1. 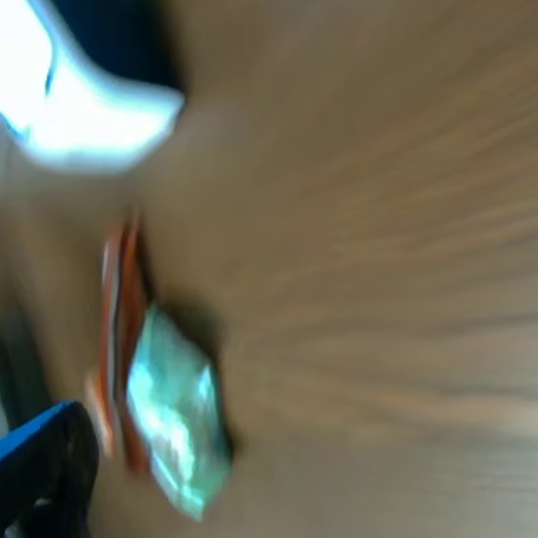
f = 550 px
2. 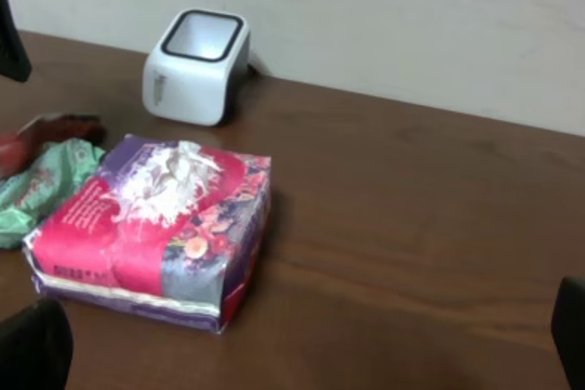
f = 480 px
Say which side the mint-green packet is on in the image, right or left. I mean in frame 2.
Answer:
left
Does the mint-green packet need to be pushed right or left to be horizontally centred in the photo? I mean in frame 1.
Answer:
right
